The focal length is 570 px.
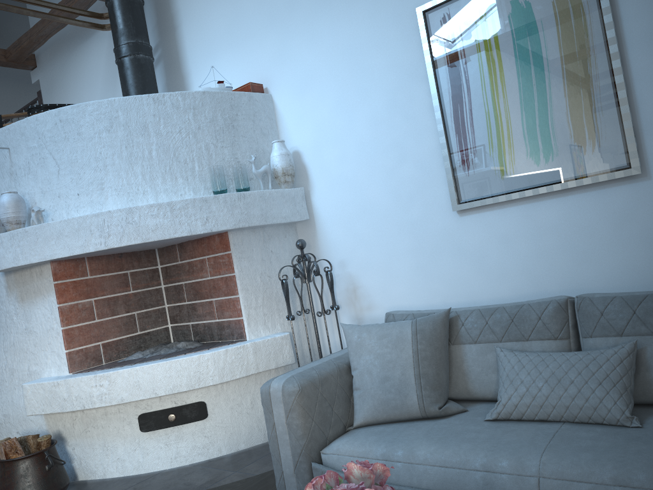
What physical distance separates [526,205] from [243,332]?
1884mm

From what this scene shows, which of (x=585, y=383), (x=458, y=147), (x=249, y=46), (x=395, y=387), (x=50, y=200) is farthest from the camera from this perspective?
(x=249, y=46)

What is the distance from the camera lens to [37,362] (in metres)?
3.66

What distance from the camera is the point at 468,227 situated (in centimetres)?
322

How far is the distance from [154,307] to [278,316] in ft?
3.08

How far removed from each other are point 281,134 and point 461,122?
4.54 feet

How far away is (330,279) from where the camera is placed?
362cm

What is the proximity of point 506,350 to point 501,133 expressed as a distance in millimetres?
1234

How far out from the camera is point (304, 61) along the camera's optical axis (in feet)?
12.6

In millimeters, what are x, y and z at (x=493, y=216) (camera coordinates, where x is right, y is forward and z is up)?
(920, 3121, 157)

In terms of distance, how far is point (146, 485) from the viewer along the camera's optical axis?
10.6 feet

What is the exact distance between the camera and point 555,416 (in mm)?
2101

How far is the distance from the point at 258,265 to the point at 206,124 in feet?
3.20

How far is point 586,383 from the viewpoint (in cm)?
207

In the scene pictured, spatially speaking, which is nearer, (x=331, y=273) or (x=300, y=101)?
(x=331, y=273)

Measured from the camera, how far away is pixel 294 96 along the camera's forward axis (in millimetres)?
3908

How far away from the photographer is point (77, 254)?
132 inches

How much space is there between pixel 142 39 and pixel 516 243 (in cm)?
315

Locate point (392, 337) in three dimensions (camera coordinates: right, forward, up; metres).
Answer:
(0.30, 2.56, -0.42)

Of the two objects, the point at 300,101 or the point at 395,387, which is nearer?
the point at 395,387

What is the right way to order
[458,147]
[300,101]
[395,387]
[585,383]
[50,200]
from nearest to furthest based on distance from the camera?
[585,383]
[395,387]
[458,147]
[50,200]
[300,101]

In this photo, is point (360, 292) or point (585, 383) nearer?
point (585, 383)

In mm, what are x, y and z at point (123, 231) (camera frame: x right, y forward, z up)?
(-1203, 3349, 77)
